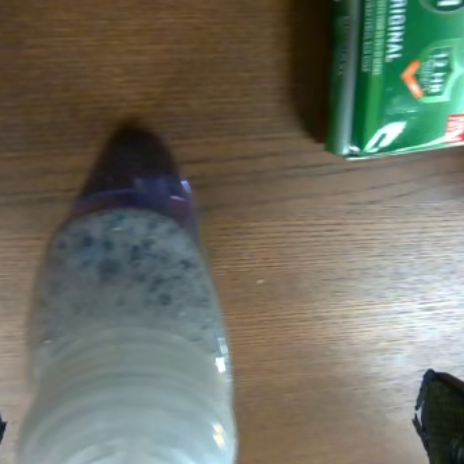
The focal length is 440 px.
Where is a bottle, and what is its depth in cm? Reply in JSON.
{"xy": [127, 425], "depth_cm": 7.4}
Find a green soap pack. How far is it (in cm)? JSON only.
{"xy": [409, 42], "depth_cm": 15.1}
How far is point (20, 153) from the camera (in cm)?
17.7
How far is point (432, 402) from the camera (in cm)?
9.1
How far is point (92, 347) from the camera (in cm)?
8.3
